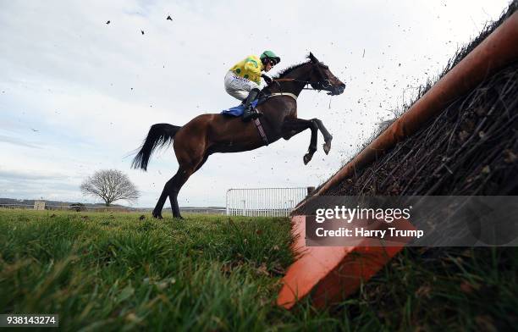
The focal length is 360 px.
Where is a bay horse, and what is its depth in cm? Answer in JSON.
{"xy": [239, 130], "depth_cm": 485.0}
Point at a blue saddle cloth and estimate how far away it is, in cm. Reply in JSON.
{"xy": [238, 109], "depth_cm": 483.3}
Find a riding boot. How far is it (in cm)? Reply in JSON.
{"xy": [249, 107], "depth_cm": 481.0}
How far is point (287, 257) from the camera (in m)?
1.99
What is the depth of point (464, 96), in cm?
175.8
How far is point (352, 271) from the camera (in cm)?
153.1
